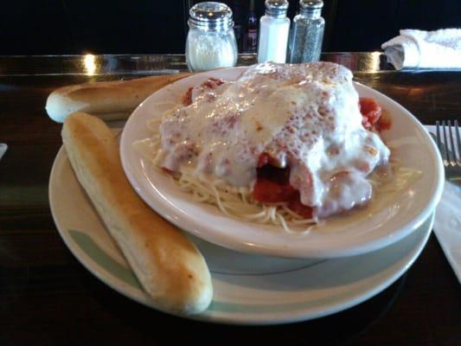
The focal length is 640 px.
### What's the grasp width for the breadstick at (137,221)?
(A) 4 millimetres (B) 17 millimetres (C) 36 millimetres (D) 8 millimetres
(C) 36 millimetres

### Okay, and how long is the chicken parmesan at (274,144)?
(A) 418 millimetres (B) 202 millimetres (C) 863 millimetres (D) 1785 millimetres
(B) 202 millimetres

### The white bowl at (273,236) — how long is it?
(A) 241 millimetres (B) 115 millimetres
(A) 241 millimetres

